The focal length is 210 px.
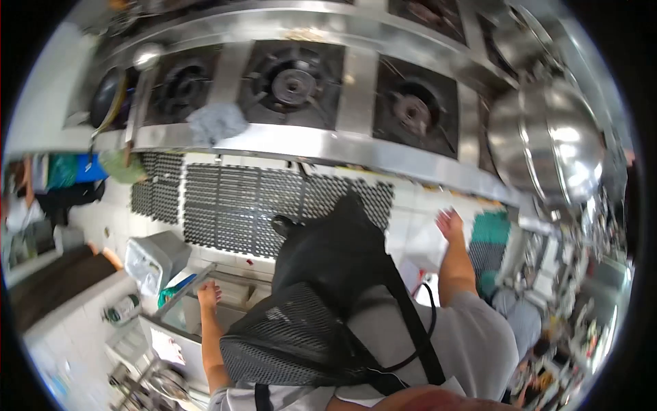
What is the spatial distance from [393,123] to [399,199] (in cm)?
90.7

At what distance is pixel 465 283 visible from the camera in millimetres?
368

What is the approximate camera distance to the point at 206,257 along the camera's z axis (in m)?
1.363

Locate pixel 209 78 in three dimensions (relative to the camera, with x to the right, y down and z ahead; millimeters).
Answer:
(-347, -426, 489)

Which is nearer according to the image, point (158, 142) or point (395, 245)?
point (158, 142)

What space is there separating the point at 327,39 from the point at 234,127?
1.277 ft

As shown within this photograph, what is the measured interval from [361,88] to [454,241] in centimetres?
50.6

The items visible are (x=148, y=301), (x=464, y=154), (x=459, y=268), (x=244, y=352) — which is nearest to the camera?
(x=244, y=352)

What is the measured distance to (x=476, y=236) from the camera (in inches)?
55.96

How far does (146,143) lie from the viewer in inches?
21.65

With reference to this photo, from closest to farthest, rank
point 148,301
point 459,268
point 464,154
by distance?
point 459,268
point 464,154
point 148,301

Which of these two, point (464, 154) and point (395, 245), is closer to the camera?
point (464, 154)

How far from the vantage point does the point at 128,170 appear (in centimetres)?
109.3

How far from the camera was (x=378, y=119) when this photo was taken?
1.699 feet

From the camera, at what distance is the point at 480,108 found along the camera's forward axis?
49.6 cm

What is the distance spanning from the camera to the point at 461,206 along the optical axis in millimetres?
1297

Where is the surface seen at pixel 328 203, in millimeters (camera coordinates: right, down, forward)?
(53, -68, 1351)

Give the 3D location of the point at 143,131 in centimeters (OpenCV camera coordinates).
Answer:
(-63.7, -30.0, 51.3)

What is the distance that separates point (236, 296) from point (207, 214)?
1.923 ft

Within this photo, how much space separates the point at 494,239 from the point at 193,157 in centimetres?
256.4

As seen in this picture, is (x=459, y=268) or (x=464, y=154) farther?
(x=464, y=154)

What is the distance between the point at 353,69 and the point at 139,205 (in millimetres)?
1729

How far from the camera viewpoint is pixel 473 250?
1.451m
